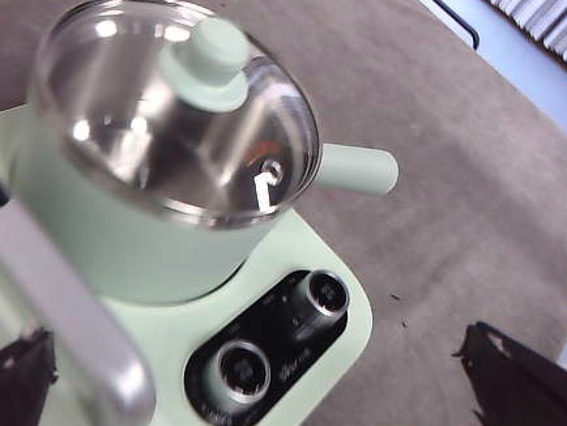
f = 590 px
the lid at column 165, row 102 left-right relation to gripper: left
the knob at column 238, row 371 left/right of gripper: left
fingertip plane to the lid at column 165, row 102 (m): 0.193
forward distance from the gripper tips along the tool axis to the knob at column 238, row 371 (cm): 16.0
